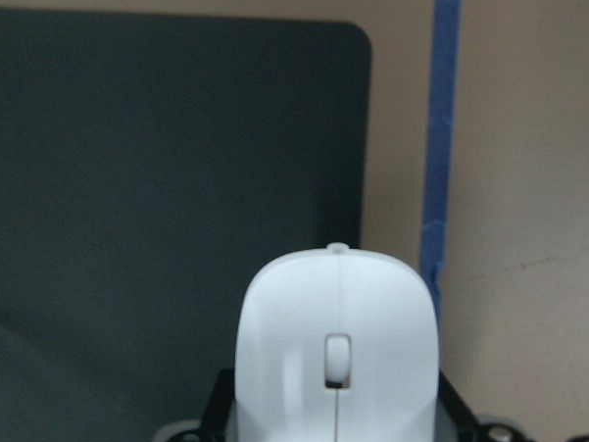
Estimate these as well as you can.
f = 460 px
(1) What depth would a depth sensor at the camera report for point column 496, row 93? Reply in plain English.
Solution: The depth of point column 496, row 93 is 18.0 centimetres.
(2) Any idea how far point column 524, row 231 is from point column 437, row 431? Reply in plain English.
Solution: The 3D distance between point column 524, row 231 and point column 437, row 431 comes to 9.9 centimetres.
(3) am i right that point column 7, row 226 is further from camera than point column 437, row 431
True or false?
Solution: True.
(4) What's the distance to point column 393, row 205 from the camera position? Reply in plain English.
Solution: The camera sees point column 393, row 205 at a depth of 18.8 centimetres.
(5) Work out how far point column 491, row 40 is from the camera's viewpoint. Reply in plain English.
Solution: From the look of it, point column 491, row 40 is 17.6 centimetres from the camera.
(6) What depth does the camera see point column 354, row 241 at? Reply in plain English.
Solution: In camera coordinates, point column 354, row 241 has a depth of 19.0 centimetres.
